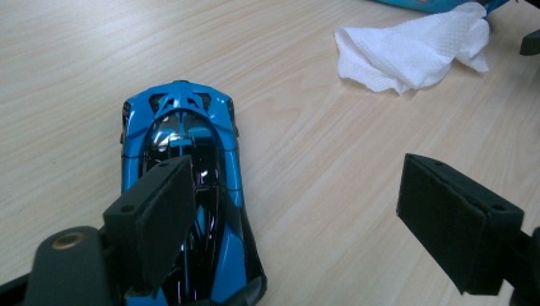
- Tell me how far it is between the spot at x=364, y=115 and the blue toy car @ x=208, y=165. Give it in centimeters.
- approx. 14.3 centimeters
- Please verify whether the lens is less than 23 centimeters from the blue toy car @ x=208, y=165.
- yep
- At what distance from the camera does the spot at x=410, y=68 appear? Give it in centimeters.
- approx. 24.7 centimeters
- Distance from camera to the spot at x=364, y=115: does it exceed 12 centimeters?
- yep
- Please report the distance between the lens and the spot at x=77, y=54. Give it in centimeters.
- approx. 20.4 centimeters
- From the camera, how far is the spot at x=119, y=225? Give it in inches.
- approx. 2.4 inches
